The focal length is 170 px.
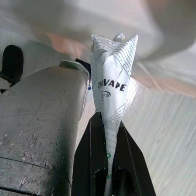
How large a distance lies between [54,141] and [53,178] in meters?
0.022

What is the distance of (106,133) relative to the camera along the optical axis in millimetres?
77

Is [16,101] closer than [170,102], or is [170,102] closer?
[16,101]

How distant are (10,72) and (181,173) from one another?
0.807 m

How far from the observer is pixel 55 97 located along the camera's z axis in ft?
0.445

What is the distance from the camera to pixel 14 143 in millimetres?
91

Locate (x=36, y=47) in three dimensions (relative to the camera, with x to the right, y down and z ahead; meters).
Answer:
(-0.216, -0.176, 0.569)

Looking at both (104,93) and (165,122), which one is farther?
(165,122)

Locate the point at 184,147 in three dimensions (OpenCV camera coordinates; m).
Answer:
(0.357, 0.204, 0.712)

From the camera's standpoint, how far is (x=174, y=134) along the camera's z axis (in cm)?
69.4

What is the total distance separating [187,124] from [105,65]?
27.99 inches

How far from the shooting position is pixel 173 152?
0.713m

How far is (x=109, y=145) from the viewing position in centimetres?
7.4

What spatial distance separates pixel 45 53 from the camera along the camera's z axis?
572mm

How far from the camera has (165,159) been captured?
713mm

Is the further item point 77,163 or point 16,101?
point 16,101

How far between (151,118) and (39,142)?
1.984 ft

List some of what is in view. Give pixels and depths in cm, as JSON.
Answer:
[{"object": "crumpled white printed wrapper", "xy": [111, 73], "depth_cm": 8.2}]
